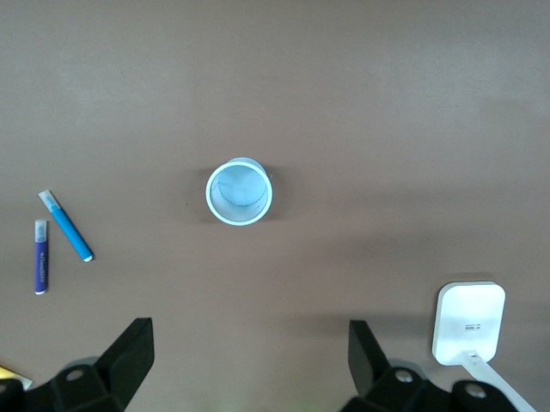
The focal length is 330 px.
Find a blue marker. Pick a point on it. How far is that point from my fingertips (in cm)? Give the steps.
Where the fingertips would meet: at (255, 328), depth ≈ 16.4 cm
Blue marker: at (75, 239), depth ≈ 55.0 cm
Ahead = object depth - fingertip depth = 55.0 - 16.4 = 38.6 cm
Right of the fingertips ≈ -32.6 cm
Down from the fingertips ≈ -0.5 cm
Total distance = sqrt(ahead^2 + right^2 + down^2) = sqrt(38.6^2 + (-32.6)^2 + (-0.5)^2) = 50.5 cm
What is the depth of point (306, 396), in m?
0.653
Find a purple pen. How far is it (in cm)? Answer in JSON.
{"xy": [40, 233], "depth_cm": 54.6}
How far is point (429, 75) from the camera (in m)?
0.524
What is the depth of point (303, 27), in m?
0.499
